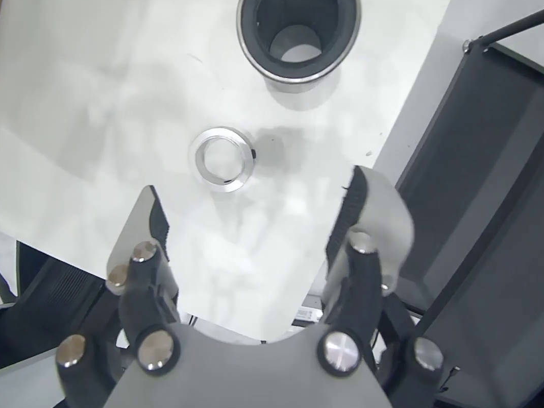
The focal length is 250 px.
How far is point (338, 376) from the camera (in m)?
0.053
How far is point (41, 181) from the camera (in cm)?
22.7
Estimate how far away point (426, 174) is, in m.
0.692
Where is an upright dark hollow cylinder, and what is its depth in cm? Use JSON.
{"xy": [258, 24], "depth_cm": 10.6}
